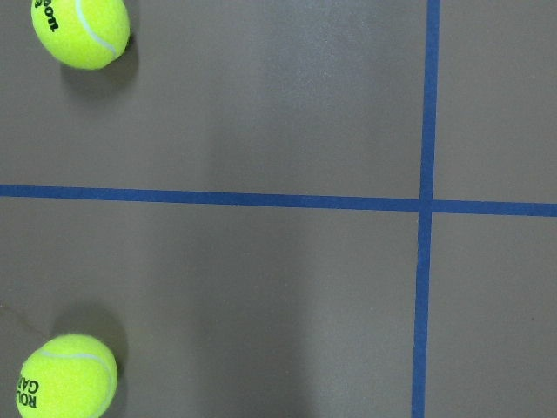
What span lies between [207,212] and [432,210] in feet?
0.59

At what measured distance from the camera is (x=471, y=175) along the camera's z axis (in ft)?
1.03

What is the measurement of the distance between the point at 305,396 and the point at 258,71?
26.7 cm

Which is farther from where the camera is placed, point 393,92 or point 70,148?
point 70,148

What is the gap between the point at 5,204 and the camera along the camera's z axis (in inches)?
13.64

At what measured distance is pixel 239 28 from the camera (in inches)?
13.07

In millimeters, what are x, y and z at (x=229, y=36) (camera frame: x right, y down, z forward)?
(-41, -142, 333)

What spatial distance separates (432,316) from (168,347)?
8.47 inches

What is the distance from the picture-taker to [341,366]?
1.055 ft

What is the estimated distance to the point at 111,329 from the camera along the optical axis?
1.106 feet

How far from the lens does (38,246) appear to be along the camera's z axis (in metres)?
0.34

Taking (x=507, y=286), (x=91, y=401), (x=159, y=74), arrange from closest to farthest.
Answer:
1. (x=91, y=401)
2. (x=507, y=286)
3. (x=159, y=74)

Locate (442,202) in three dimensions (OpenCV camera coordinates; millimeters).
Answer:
(129, -4, 317)

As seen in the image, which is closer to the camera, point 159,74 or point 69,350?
point 69,350

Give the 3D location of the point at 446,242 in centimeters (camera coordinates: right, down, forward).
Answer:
(13.1, 2.8, 31.6)

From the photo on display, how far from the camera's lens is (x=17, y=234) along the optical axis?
0.34 meters

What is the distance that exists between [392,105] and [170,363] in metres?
0.28

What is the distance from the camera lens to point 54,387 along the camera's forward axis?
10.77 inches

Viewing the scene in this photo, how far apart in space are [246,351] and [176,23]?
0.28 m

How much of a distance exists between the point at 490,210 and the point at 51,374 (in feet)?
1.13

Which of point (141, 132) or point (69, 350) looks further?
point (141, 132)

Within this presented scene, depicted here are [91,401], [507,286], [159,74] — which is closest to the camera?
[91,401]

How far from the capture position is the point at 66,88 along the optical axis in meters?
0.34
